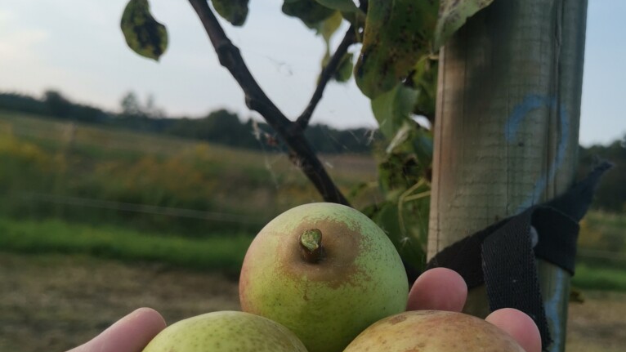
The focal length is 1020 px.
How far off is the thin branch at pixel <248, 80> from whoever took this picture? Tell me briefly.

Estimated at 0.647 meters.

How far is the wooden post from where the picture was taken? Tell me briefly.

0.566 meters from the camera.

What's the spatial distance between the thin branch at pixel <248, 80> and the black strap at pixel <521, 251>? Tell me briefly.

Straight line: 0.223 meters.

